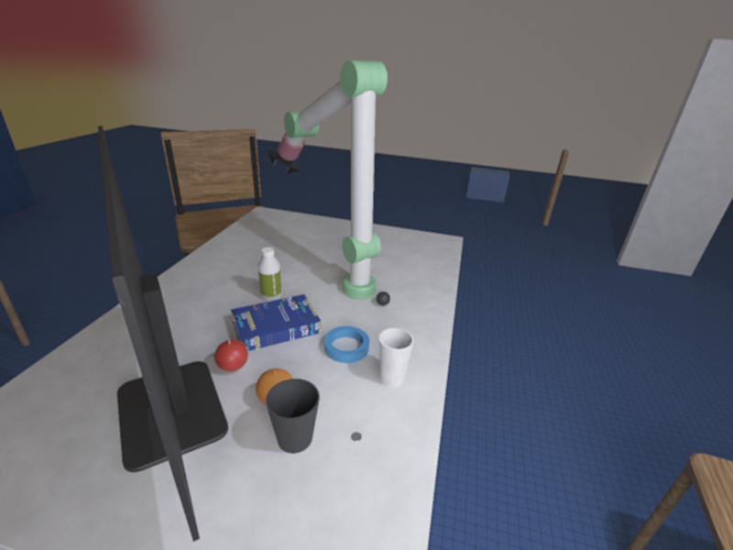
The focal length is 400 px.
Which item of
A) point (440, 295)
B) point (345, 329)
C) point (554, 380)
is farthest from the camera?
point (554, 380)

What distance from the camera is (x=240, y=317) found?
3.187 feet

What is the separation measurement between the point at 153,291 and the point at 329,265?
704 mm

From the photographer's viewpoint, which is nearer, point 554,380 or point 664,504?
point 664,504

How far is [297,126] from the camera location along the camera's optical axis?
3.805 ft

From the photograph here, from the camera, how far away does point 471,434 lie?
1521 millimetres

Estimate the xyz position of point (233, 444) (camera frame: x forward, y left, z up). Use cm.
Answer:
(71.3, 23.5, -29.8)

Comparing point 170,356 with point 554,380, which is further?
point 554,380

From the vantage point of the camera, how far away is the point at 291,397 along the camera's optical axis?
0.727 metres

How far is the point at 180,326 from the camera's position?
98.4cm

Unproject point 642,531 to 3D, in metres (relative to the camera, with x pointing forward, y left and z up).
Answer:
(1.092, -0.746, -0.692)

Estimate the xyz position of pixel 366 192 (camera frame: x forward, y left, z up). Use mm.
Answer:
(1003, -1, 203)

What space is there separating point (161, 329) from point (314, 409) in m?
0.278

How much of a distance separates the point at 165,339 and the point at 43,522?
298 millimetres

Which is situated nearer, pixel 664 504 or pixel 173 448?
pixel 173 448

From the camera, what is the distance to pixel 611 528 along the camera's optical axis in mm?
1249

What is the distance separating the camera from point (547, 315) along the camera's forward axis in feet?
7.308

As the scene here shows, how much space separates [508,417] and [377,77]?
52.79 inches

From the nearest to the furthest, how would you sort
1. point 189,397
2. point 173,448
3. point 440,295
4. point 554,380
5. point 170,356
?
1. point 173,448
2. point 170,356
3. point 189,397
4. point 440,295
5. point 554,380

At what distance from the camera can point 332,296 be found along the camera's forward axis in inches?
44.63

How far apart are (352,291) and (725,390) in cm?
182.6

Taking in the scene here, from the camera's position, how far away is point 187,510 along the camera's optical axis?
0.469 meters

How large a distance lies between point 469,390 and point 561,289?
114.9 cm
